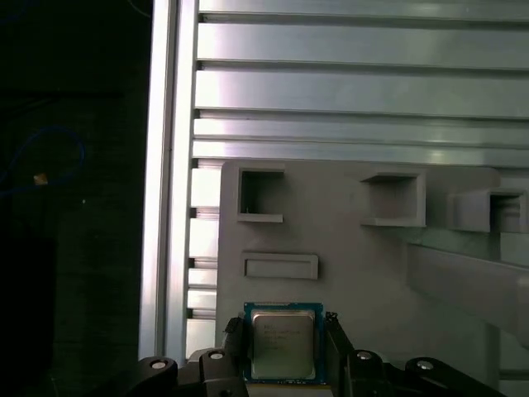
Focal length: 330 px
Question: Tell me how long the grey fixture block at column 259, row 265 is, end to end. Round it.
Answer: It's about 6 centimeters long.

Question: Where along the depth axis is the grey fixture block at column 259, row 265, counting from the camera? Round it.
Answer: Estimated at 24 centimeters.

